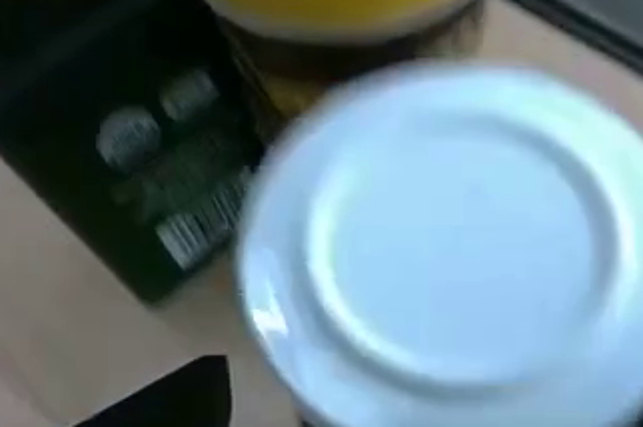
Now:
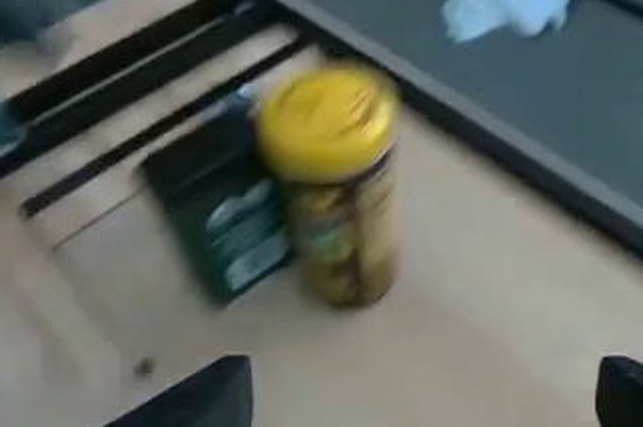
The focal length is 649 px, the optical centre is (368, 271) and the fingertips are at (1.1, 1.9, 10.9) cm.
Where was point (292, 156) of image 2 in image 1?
out of view
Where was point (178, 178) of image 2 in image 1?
[21, 52]
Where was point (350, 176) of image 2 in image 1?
[399, 28]
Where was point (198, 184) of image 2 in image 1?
[61, 76]
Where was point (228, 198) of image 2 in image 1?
[127, 108]
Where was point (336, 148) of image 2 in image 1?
out of view
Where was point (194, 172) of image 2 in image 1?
[52, 43]
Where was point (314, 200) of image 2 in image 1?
[311, 90]
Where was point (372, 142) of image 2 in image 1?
out of view
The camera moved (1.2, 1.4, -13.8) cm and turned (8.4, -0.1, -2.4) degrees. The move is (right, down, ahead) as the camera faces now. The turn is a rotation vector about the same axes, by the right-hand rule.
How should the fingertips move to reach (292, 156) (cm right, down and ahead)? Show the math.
In image 1: out of view, so can't triangulate
Depth ≈ 23.0 cm
Right of the camera = (x - centre x) · depth / focal length = (292 - 368) · 23.0 / 649 = -2.7 cm
Down from the camera = (y - centre y) · depth / focal length = (156 - 271) · 23.0 / 649 = -4.1 cm
From the fingertips = (right, down, depth) - fingertips = (-2.7, -4.1, 23.0) - (1.1, 1.9, 10.9) = (-3.8, -6.0, 12.1) cm
Would the fingertips close on that exact spot? no
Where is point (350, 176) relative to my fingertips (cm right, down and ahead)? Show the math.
In image 1: (399, 28)
Lens distortion: small
Without the rotation = (399, 28) rotated by (-8.4, 0.1, 2.4) degrees = (407, 133)
Parallax in x = 407 - 350 = 57 px
Pixels from centre = 407 - 368 = 39 px
Depth = (focal length · move right - pixels from centre · move ahead) / parallax = (649 · 1.2 - 39 · (-13.8)) / 57 = (778.8 - (-538.2)) / 57 = 1317 / 57 = 23.1 cm
Right of the camera = (x - centre x) · depth / focal length = (350 - 368) · 23.1 / 649 = -0.6 cm
Down from the camera = (y - centre y) · depth / focal length = (176 - 271) · 23.1 / 649 = -3.4 cm
From the fingertips = (right, down, depth) - fingertips = (-0.6, -3.4, 23.1) - (1.1, 1.9, 10.9) = (-1.7, -5.3, 12.2) cm
Would the fingertips close on that exact spot? no
